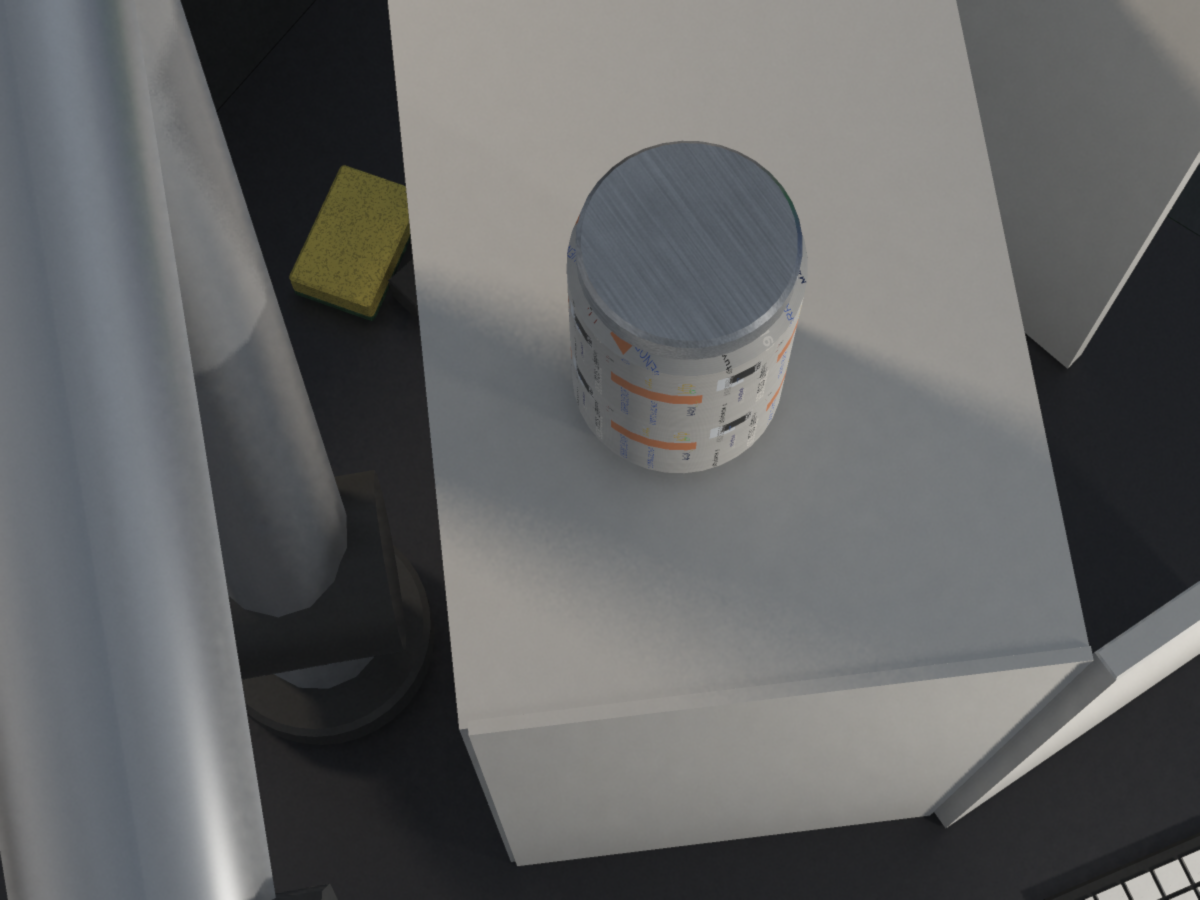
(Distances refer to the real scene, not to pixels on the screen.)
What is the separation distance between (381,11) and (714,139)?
0.57 meters

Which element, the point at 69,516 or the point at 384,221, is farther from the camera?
the point at 384,221

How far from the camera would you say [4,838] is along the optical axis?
1.901ft

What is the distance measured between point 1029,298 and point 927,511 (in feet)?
1.57

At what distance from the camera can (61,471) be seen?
56.2 cm

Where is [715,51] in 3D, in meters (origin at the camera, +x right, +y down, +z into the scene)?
(0.052, -0.179, 0.877)

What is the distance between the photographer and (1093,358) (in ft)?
4.22

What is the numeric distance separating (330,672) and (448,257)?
15.11 inches

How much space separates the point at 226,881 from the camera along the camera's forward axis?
57.9cm

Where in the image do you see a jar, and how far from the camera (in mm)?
(683,304), 688 mm

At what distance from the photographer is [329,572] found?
103.0 cm

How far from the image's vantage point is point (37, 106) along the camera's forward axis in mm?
563

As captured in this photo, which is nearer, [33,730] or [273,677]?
[33,730]

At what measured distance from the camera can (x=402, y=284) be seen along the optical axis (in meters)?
1.28

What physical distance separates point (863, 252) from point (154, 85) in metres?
0.31

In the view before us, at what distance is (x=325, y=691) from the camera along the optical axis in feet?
3.87

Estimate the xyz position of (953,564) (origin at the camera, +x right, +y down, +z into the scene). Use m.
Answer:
(0.145, 0.047, 0.800)

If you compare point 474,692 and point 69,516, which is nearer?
point 69,516
